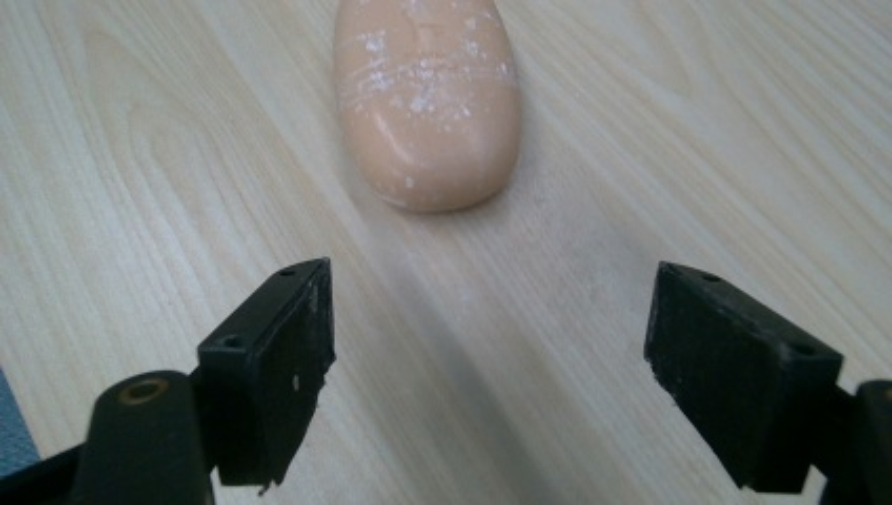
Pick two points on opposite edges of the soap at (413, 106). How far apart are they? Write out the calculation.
Real span ≈ 5.6 cm
Edges: (337, 106), (520, 106)
Apparent span = 520 - 337 = 183 px
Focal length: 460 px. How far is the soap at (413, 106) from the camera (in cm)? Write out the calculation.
Depth = focal length * real span / apparent span = 460 * 5.6 / 183 = 14.1 cm
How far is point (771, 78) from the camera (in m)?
0.167
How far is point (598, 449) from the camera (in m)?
0.134
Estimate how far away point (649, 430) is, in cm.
13.5
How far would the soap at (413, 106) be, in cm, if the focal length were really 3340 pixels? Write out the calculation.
Depth = focal length * real span / apparent span = 3340 * 5.6 / 183 = 102.2 cm
